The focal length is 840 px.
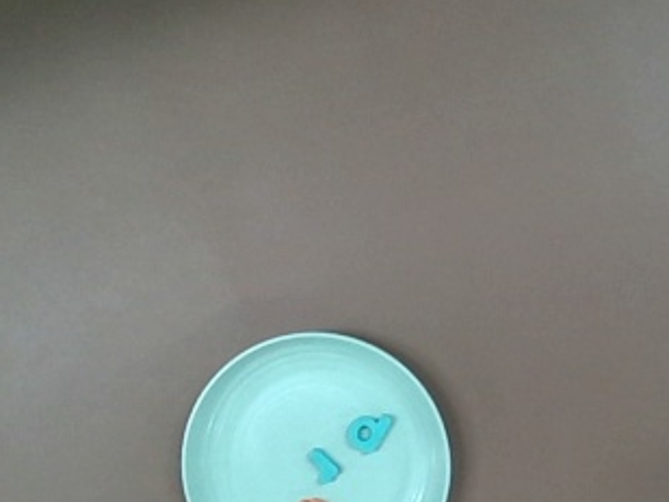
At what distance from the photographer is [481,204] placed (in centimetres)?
61.8

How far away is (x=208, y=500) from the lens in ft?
2.039

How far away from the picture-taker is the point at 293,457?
2.049 feet

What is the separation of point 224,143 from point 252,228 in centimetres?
6.6

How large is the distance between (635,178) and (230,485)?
0.377 metres

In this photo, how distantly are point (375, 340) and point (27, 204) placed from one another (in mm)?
288

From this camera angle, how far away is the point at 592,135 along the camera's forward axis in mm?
608

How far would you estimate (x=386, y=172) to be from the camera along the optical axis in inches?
24.75

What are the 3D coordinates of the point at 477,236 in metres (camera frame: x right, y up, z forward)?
(0.106, 0.010, 0.617)

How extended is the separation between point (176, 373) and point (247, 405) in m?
0.062

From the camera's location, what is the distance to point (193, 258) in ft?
2.123

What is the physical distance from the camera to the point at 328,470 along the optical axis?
61.9 centimetres

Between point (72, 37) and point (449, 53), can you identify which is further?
point (72, 37)

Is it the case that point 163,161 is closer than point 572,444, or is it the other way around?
point 572,444

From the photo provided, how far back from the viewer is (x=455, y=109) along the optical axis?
623mm

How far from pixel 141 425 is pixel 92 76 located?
10.53 inches

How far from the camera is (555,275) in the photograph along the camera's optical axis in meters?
0.608

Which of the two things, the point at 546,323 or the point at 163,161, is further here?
the point at 163,161

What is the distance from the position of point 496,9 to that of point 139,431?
0.415 meters

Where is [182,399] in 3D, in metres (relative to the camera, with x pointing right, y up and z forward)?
(-0.116, -0.114, 0.644)

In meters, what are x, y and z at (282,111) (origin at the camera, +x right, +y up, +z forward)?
(-0.037, 0.102, 0.642)
